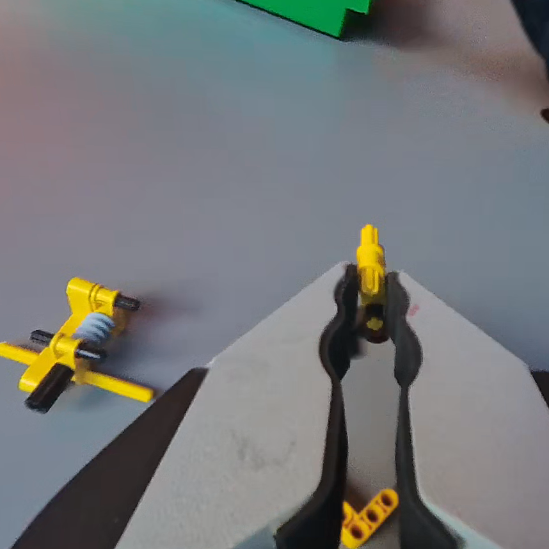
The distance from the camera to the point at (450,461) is 7 centimeters.
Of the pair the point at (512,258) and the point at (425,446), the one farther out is the point at (512,258).
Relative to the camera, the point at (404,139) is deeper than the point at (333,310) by 25 centimeters.
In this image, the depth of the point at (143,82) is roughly 35 centimeters.
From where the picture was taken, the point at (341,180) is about 31 centimeters away.
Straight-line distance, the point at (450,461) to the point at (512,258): 25 centimeters.
